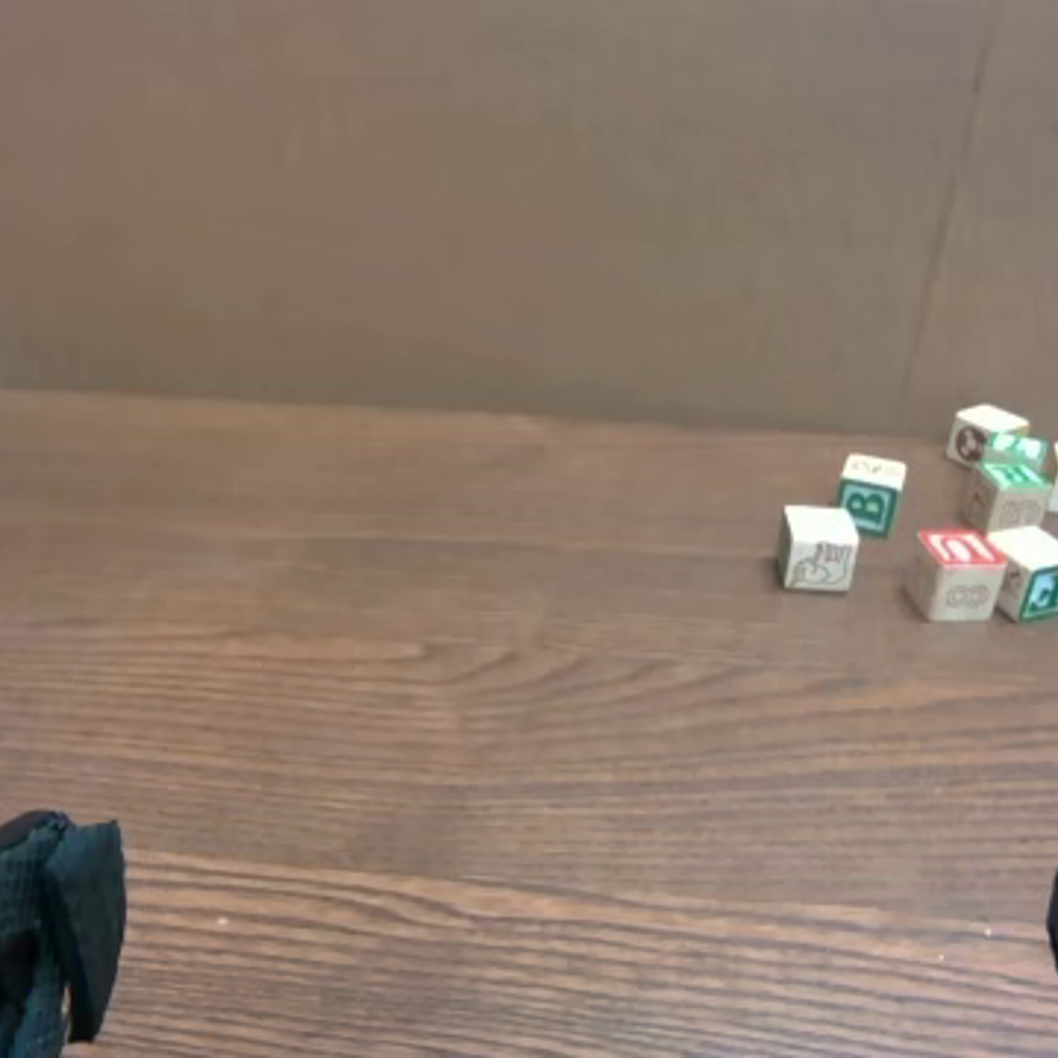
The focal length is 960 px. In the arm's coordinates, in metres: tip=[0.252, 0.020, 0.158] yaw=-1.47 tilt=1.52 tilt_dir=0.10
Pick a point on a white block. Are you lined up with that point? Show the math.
White block: pixel (821, 533)
Spot straight below the gripper: below the picture
Error right in the picture ≈ 0.129 m
Error up in the picture ≈ 0.310 m
Picture right, in the arm's axes = (cos(yaw), sin(yaw)) = (cos(-1.47), sin(-1.47)) = (0.101, -0.995)
Picture up, in the arm's axes = (-sin(yaw), cos(yaw)) = (0.995, 0.101)
Move = error right × picture right + error up × picture up = 0.129 × (0.101, -0.995) + 0.310 × (0.995, 0.101) = (0.321, -0.097) m
Goal = tip + move = (0.252, 0.020) + (0.321, -0.097) = (0.573, -0.077) m
Length of the move = √(0.321² + (-0.097)²) = 0.335 m
Lined up (within 0.02 m)? 0.335 ≥ 0.02, so no
